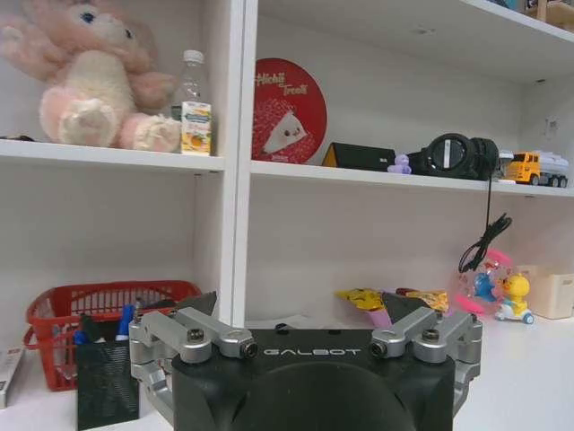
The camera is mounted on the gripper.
the point at column 385, row 241 depth:
91 centimeters
distance the point at column 59, row 338 to the point at column 348, row 131:
70 centimeters
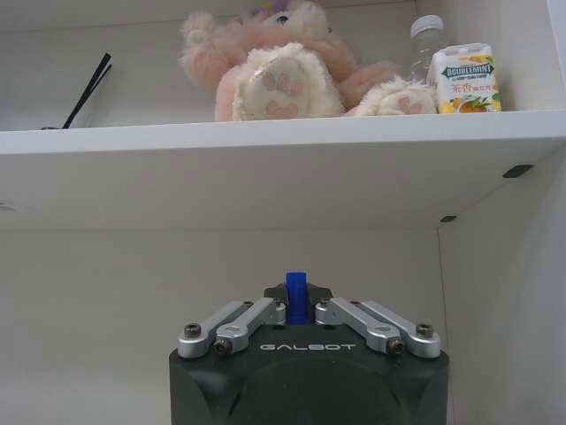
the point at column 439, row 310 depth:
40 centimeters
distance the point at column 524, row 336 to the point at column 116, row 105:
55 centimeters
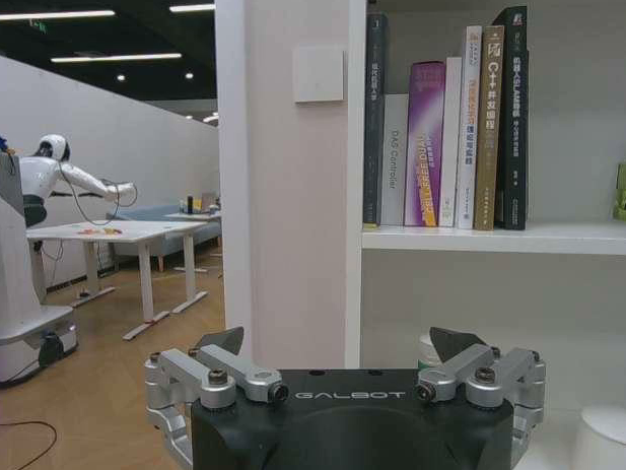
the point at column 161, row 22 depth:
586 centimeters
distance the point at column 279, row 28 to the point at column 324, row 183:
27 centimeters
